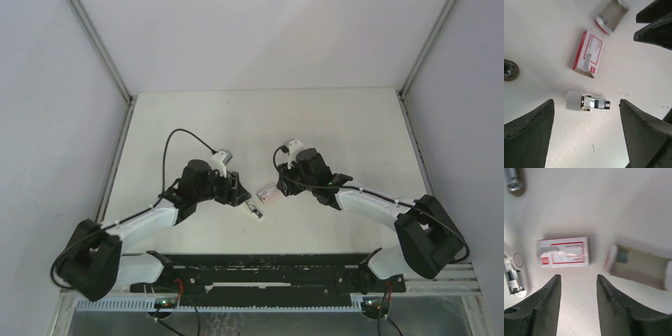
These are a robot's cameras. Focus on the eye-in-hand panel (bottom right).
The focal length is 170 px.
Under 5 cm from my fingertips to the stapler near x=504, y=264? no
